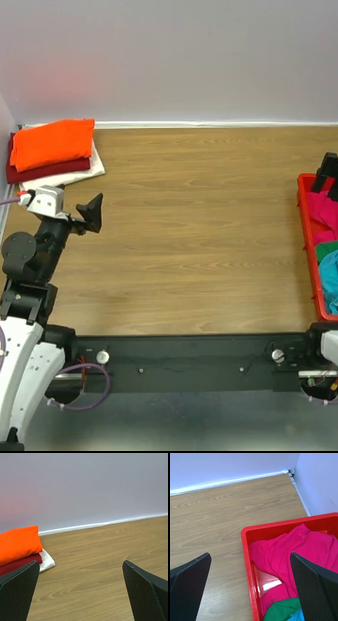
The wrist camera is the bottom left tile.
Question: Where is the orange t-shirt at pixel (2, 549) left-right relative to the gripper fingers, and how far, in millimeters? Count right as positive.
Answer: -255

Question: Give me the range from the camera to the orange t-shirt at pixel (2, 549). Use millimeters.
Answer: 458

